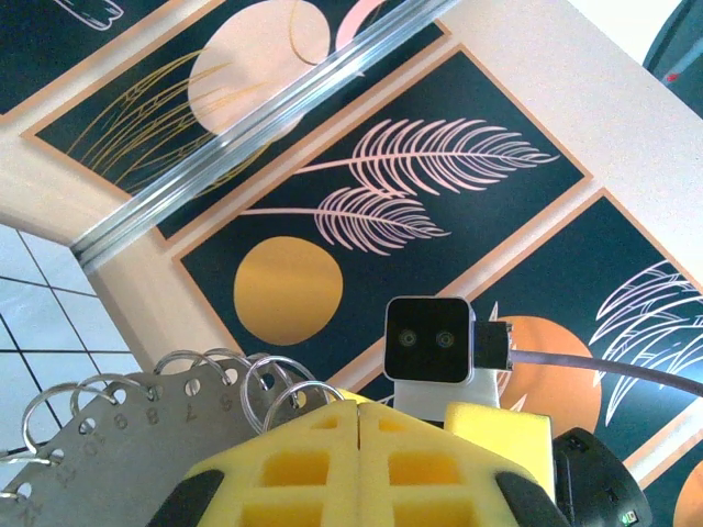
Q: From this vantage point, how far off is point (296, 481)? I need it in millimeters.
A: roughly 73 mm
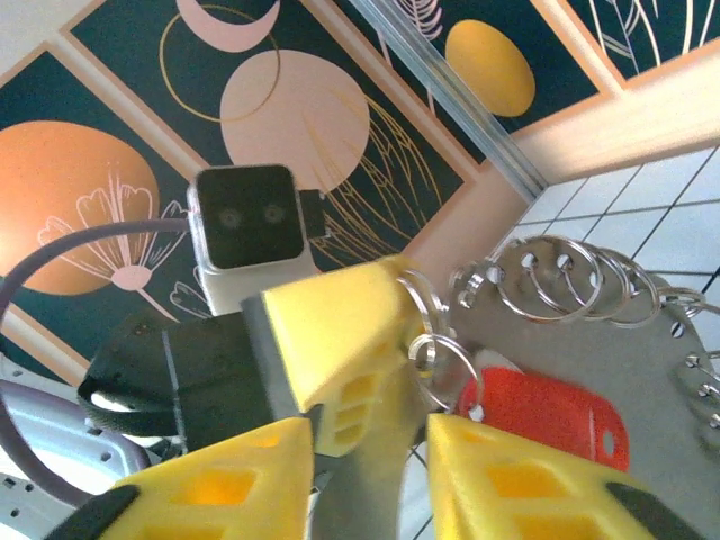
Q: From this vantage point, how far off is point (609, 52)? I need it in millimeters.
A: roughly 552 mm
